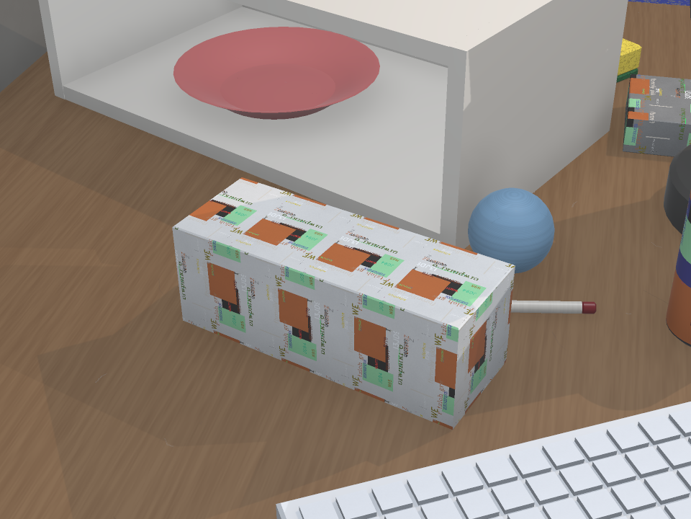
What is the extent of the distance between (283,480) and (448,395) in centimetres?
10.0

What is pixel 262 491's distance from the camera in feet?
1.87

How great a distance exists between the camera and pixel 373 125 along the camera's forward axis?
884 mm

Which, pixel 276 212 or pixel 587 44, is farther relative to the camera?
pixel 587 44

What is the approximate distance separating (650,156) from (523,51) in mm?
194

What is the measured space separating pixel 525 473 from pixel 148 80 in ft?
1.80

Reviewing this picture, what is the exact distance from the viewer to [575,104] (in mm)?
827

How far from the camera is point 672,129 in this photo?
0.85 meters

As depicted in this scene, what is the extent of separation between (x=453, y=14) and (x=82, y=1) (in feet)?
1.23

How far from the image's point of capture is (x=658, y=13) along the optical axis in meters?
1.11

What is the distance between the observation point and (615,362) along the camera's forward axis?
655 mm

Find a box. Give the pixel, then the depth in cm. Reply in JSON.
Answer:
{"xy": [347, 298], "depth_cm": 60.1}

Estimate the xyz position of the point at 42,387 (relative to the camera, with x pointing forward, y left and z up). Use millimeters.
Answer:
(640, 177, -75)

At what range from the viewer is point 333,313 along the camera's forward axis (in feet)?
2.01

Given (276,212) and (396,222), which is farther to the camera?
(396,222)

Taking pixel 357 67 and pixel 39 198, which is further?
pixel 357 67

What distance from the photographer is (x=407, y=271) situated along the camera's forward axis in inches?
24.04

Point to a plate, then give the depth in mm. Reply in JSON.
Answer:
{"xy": [276, 71], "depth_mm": 962}

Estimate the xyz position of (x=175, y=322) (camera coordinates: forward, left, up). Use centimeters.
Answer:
(69.1, 10.7, -4.0)
